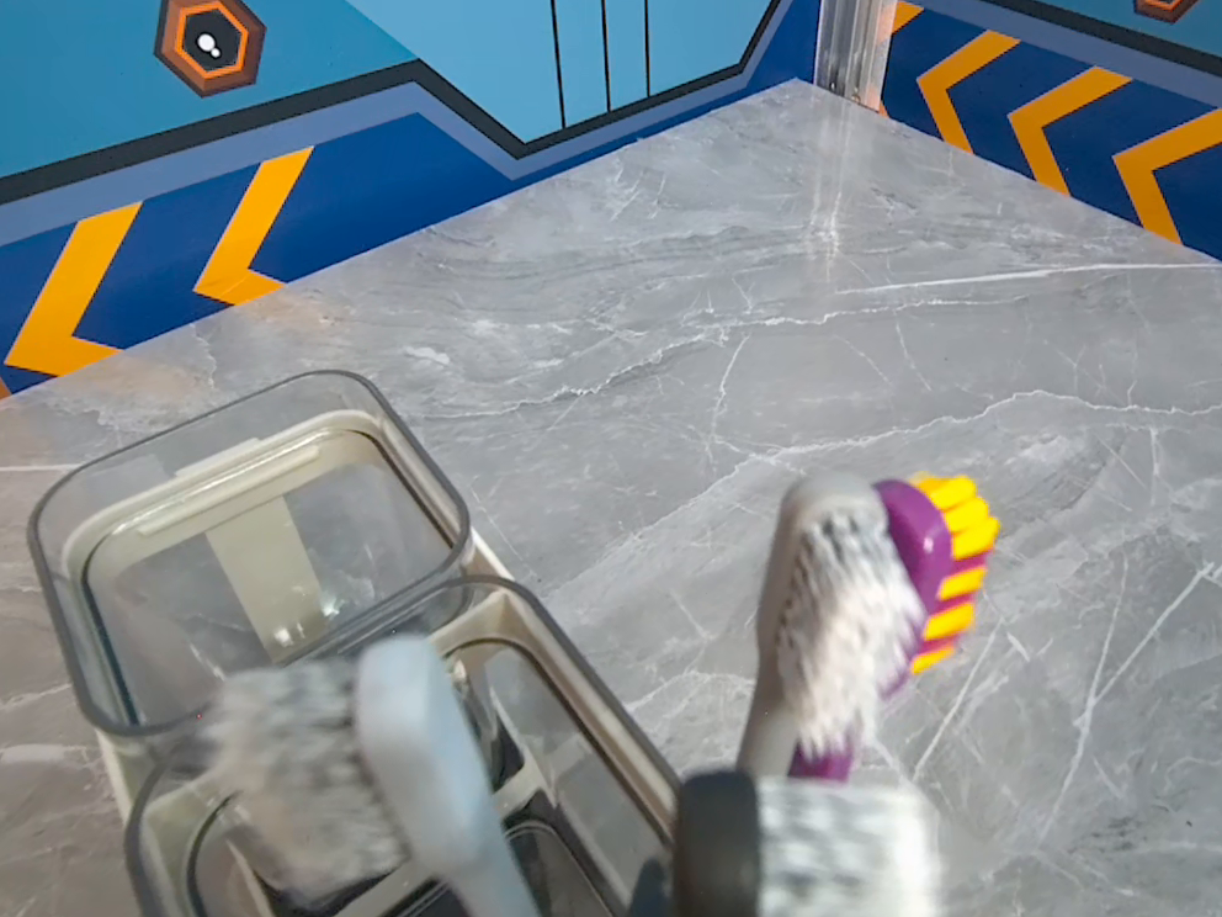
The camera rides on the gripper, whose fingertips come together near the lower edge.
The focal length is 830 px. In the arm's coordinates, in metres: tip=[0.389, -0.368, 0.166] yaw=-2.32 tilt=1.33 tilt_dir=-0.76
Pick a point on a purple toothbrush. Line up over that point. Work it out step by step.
Purple toothbrush: pixel (917, 545)
Going straight down, the gripper lands at: (713, 895)
Gap right in the image ≈ 0.019 m
Gap up in the image ≈ 0.016 m
Image right, in the arm's axes = (cos(yaw), sin(yaw)) = (cos(-2.32), sin(-2.32)) = (-0.681, -0.732)
Image up, in the arm's axes = (-sin(yaw), cos(yaw)) = (0.732, -0.681)
Move = gap right × image right + gap up × image up = 0.019 × (-0.681, -0.732) + 0.016 × (0.732, -0.681) = (-0.001, -0.025) m
Goal = tip + move = (0.389, -0.368) + (-0.001, -0.025) = (0.388, -0.393) m
Length of the move = √((-0.001)² + (-0.025)²) = 0.025 m
Lined up already (within 0.02 m)? 0.025 ≥ 0.02, so no
